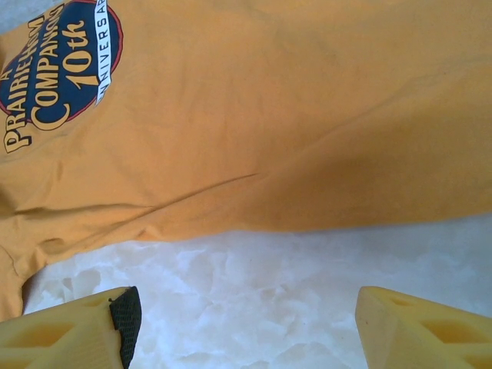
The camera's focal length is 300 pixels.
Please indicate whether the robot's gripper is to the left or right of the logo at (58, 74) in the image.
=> Right.
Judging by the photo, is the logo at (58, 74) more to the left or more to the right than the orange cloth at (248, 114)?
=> Left.
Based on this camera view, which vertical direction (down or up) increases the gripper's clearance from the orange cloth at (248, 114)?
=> Down.
